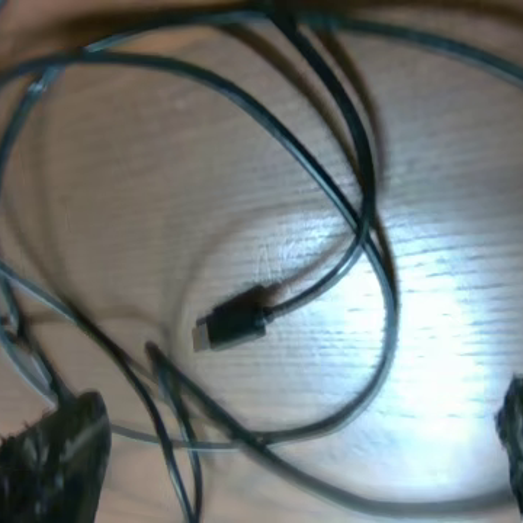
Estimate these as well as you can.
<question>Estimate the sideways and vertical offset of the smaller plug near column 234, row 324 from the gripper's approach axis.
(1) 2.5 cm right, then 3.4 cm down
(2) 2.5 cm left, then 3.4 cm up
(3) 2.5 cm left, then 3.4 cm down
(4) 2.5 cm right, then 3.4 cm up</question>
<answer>(3)</answer>
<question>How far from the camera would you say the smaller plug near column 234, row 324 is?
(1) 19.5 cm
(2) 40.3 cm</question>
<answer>(1)</answer>
